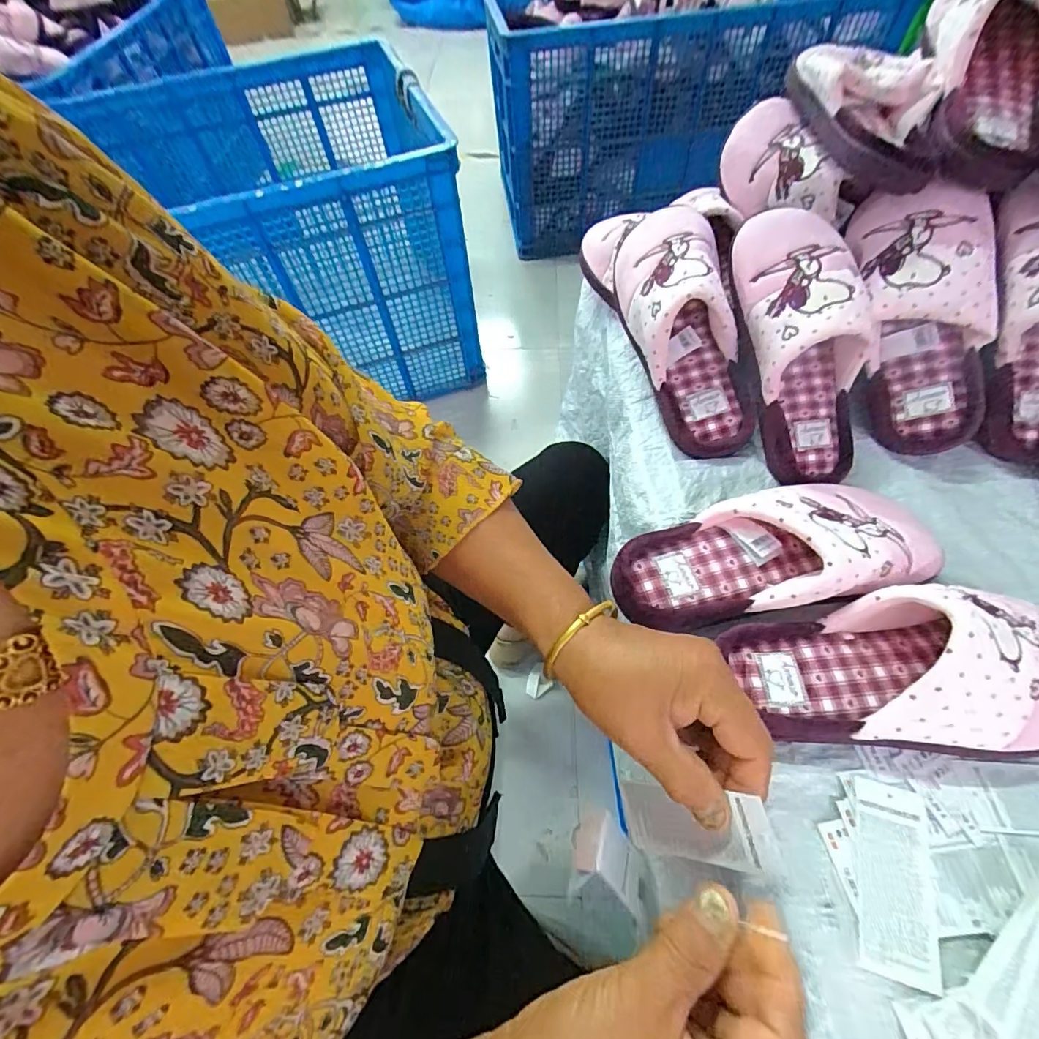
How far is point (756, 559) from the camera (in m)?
0.311
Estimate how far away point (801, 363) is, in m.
0.367
